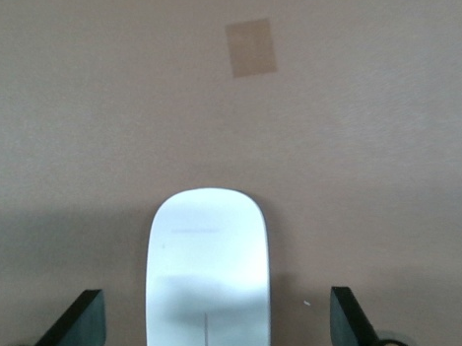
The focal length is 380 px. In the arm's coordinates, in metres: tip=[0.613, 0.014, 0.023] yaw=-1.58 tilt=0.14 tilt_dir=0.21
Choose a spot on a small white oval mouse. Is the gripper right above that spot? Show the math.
Small white oval mouse: pixel (209, 281)
Where the gripper would land: (222, 286)
Gap right in the image: about -0.006 m
Gap up in the image: about 0.003 m
Image right, in the arm's axes = (cos(yaw), sin(yaw)) = (cos(-1.58), sin(-1.58)) = (-0.009, -1.000)
Image up, in the arm's axes = (-sin(yaw), cos(yaw)) = (1.000, -0.009)
Move = gap right * image right + gap up * image up = -0.006 * (-0.009, -1.000) + 0.003 * (1.000, -0.009) = (0.003, 0.006) m
New position = tip + move = (0.613, 0.014) + (0.003, 0.006) = (0.616, 0.020) m
Length of the move = sqrt(0.003^2 + 0.006^2) = 0.007 m
Lined up (within 0.02 m)? 0.007 < 0.02, so yes
